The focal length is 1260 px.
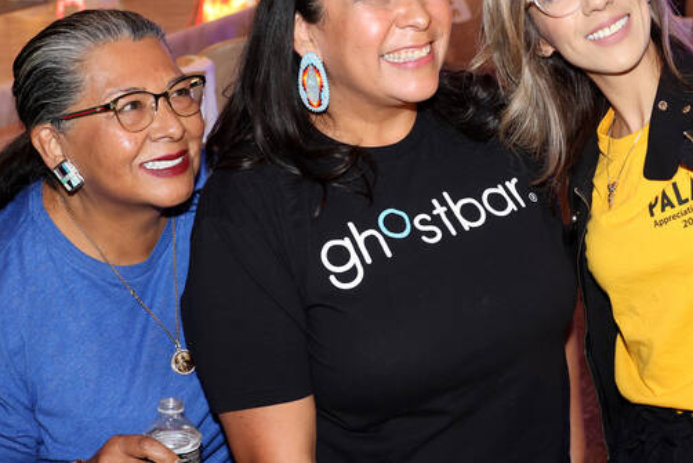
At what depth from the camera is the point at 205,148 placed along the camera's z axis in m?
1.69

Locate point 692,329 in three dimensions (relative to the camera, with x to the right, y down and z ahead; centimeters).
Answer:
(46, 13, 167)

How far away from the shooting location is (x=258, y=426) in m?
1.45

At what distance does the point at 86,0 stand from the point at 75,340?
430 centimetres

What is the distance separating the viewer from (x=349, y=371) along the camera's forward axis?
1.48 meters

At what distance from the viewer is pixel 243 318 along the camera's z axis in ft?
4.71

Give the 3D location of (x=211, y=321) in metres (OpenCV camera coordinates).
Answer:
(-0.15, 0.10, 1.44)

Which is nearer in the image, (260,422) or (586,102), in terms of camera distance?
(260,422)

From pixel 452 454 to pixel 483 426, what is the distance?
0.17ft

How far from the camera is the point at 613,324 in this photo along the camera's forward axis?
5.76 feet

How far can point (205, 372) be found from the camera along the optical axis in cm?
147

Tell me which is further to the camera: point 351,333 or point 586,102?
point 586,102

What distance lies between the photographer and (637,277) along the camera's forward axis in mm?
1681

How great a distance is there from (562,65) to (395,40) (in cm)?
38

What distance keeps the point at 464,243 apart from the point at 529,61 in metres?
0.37

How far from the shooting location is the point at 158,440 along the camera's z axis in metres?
1.43

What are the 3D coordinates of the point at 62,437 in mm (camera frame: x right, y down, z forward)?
(-339, 247, 1596)

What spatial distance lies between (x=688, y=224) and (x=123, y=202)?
73 centimetres

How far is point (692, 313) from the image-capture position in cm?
166

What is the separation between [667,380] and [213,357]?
636 mm
